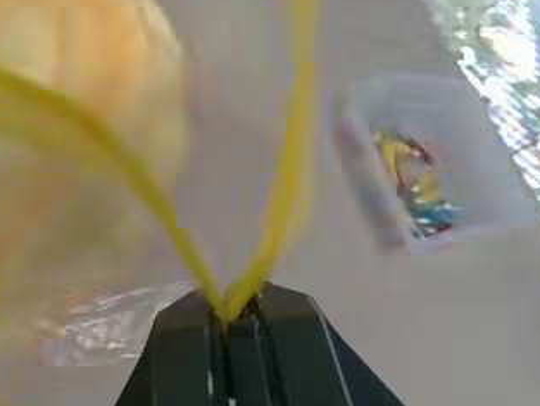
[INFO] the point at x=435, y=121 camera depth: 0.444m
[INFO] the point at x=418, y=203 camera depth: 0.405m
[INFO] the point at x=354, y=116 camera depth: 0.396m
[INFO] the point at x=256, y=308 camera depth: 0.086m
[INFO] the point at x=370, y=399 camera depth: 0.071m
